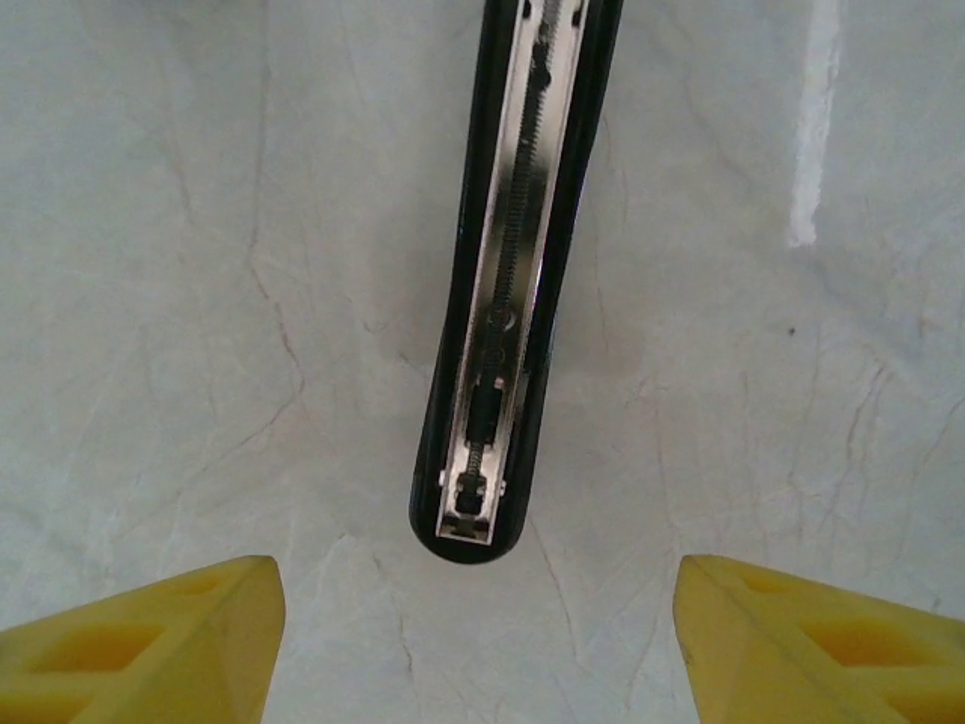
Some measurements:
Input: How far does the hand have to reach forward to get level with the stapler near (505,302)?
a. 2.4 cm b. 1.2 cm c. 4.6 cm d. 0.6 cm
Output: c. 4.6 cm
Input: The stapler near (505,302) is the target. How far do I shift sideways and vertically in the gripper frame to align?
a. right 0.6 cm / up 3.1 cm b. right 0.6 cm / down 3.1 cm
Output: a. right 0.6 cm / up 3.1 cm
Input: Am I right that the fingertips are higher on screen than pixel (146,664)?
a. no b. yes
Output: b. yes
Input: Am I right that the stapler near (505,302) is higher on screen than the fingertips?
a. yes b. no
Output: a. yes
